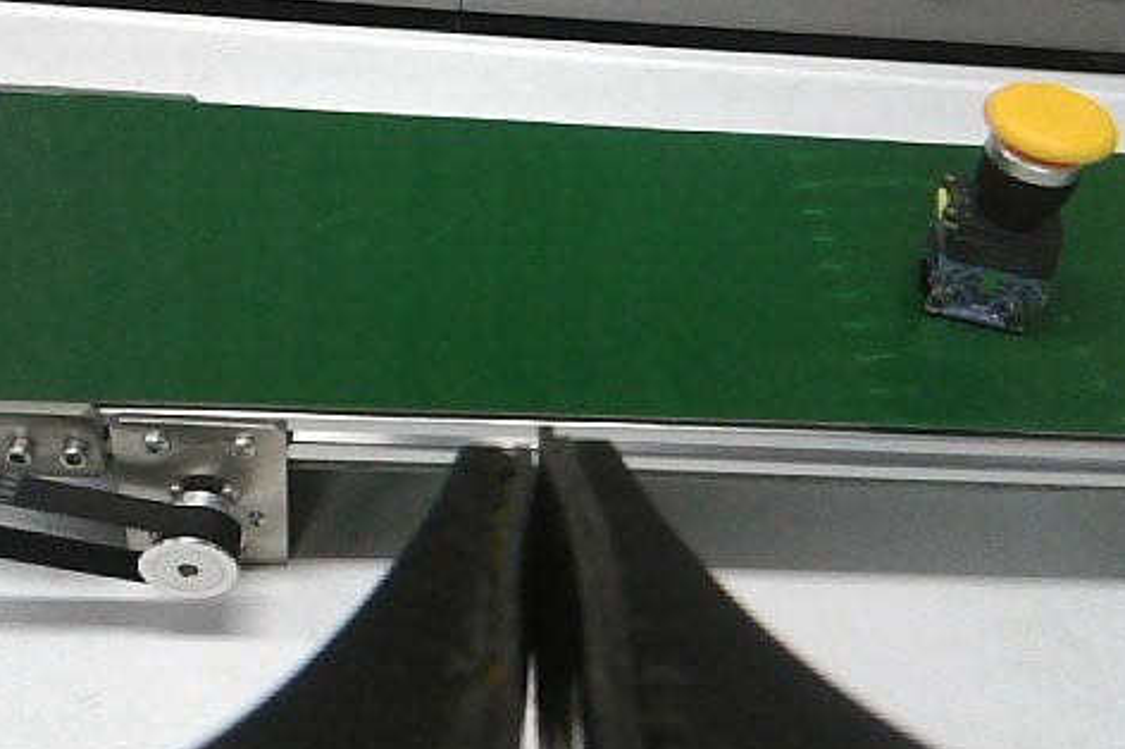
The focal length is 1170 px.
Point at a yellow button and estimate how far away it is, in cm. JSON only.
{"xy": [1059, 125], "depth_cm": 35.9}
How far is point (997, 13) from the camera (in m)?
0.64
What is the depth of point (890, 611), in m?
0.38
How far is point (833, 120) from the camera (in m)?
0.60
